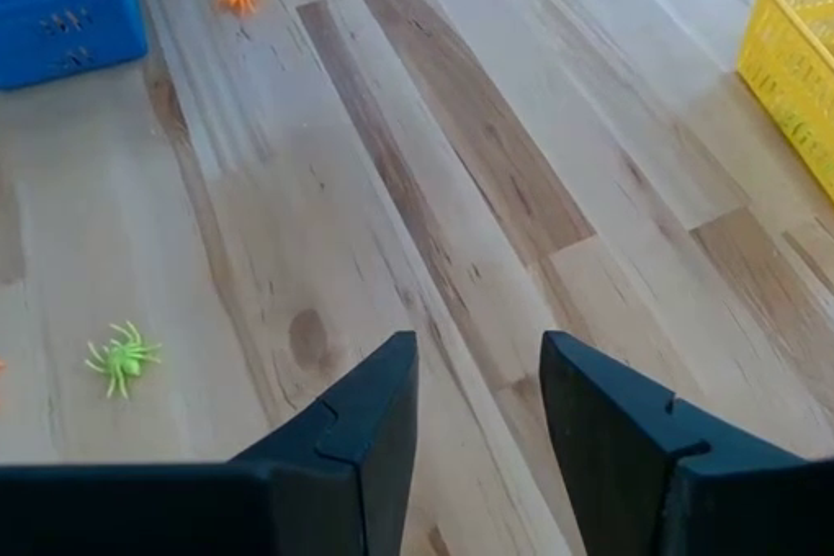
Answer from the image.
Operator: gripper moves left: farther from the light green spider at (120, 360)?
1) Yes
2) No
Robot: 2)
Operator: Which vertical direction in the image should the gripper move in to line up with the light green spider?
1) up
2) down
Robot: 2)
